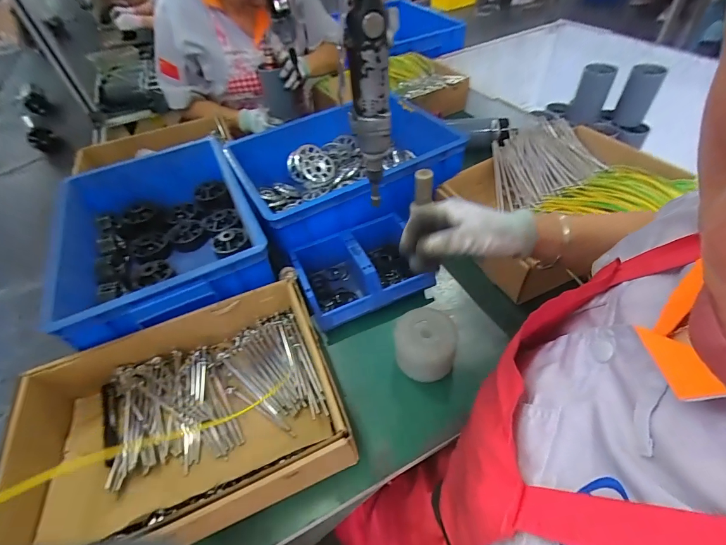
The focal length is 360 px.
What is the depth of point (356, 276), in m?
0.589
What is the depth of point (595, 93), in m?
0.886
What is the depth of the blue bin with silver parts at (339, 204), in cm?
74.1
